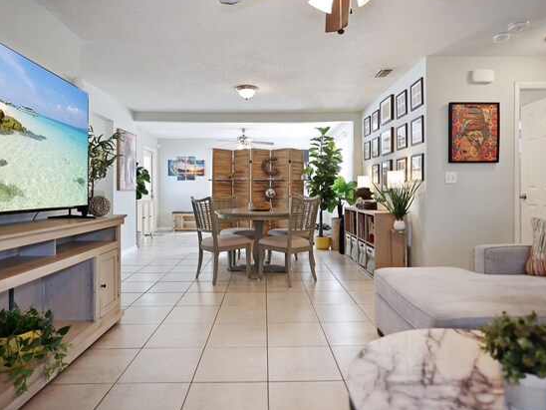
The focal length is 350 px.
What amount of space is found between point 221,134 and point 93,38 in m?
5.43

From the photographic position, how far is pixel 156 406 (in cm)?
164

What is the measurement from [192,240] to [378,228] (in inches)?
171

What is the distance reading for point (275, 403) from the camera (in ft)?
5.44

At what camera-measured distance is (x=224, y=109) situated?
20.0 ft

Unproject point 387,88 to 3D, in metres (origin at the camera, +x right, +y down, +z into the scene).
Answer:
(1.59, -1.63, 4.95)

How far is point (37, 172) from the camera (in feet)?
6.81

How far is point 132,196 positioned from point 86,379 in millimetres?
4797

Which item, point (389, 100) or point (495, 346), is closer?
point (495, 346)

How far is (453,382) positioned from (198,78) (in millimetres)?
4208

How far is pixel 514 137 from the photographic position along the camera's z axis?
3.74 meters

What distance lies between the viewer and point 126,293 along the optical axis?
3.52 meters

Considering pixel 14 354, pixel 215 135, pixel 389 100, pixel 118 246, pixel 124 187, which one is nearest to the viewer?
pixel 14 354

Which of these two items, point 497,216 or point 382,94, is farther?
point 382,94

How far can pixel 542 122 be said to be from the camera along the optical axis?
12.9 ft

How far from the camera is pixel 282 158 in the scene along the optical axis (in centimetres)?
708

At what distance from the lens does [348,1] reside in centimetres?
209

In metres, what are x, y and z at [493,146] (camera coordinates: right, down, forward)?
(2.31, -0.62, 3.73)

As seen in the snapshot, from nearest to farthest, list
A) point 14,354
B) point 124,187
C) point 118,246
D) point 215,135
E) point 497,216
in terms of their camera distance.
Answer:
point 14,354, point 118,246, point 497,216, point 124,187, point 215,135

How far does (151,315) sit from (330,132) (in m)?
6.66

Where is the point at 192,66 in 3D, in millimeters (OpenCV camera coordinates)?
(-907, -1564, 3983)

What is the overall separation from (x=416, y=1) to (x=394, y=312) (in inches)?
87.9
